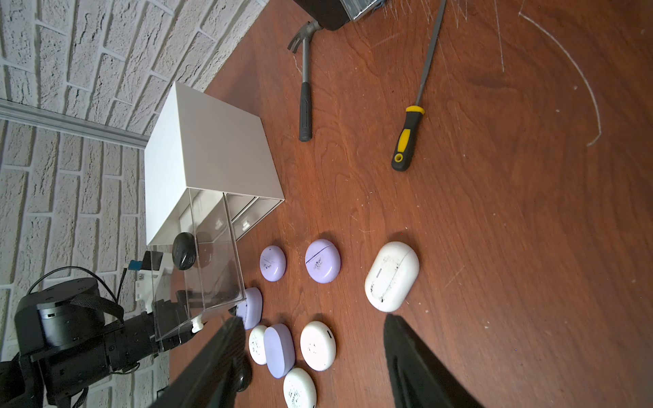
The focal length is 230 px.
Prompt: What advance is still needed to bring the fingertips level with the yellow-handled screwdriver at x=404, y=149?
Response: 16.2 cm

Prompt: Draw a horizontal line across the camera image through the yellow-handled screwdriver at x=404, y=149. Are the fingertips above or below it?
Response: Below

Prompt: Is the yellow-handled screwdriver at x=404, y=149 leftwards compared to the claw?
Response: No

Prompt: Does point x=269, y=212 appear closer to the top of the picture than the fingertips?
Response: Yes

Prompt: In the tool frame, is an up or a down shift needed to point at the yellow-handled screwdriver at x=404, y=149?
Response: Up

